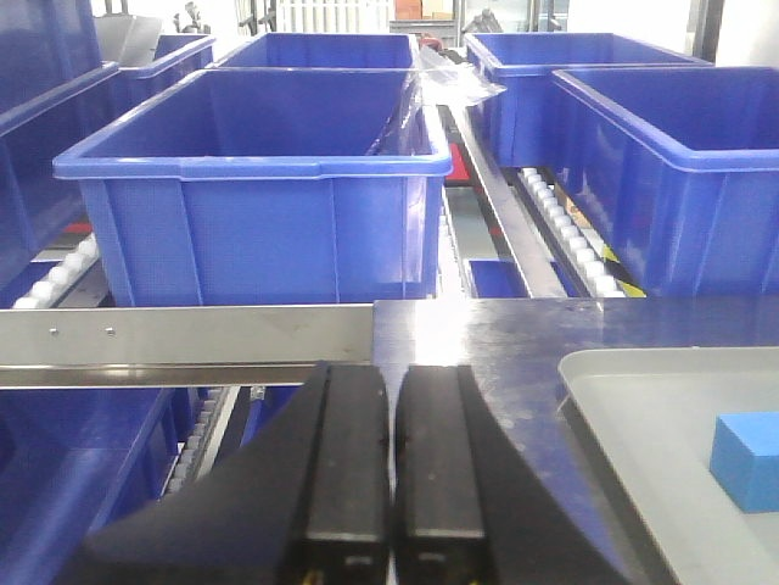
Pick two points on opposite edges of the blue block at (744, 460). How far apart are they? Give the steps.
Real size ≈ 4.9 cm
Opposite edges: (744, 412), (744, 512)
Size in the image = 512 - 412 = 100 px
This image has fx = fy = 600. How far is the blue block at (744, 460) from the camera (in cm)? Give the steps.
Distance from the camera = focal length * real size / size in the image = 600 * 4.9 / 100 = 29.4 cm
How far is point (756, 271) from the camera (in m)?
0.572
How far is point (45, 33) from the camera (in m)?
0.736
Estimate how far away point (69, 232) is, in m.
0.789
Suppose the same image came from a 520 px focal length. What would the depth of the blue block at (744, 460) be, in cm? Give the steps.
Distance from the camera = focal length * real size / size in the image = 520 * 4.9 / 100 = 25.5 cm
